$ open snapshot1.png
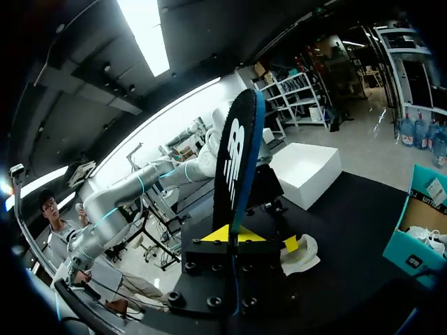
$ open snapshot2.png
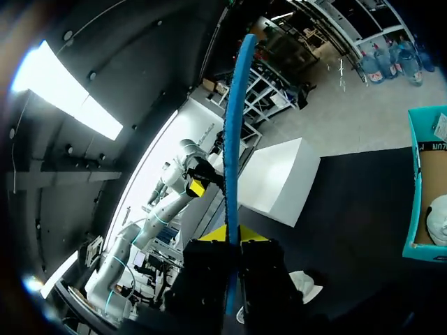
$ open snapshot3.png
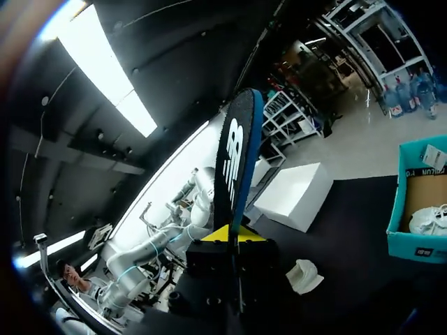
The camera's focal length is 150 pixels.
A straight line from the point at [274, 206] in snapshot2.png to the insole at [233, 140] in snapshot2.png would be 0.40 m long.
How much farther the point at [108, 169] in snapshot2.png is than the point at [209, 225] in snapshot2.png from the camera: 1.76 m.
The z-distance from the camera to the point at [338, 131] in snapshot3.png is 2.36 m.
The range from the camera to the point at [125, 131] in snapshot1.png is 3.73 m.
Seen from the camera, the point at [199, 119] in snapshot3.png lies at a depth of 4.82 m.
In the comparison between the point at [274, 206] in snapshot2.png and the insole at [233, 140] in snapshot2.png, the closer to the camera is the insole at [233, 140] in snapshot2.png.
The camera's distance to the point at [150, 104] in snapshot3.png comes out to 2.79 m.
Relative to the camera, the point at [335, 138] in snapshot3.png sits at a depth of 2.30 m.
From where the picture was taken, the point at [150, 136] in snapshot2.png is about 4.07 m away.
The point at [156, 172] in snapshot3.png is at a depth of 4.34 m.
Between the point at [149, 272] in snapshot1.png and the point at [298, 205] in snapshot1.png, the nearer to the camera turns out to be the point at [298, 205] in snapshot1.png.
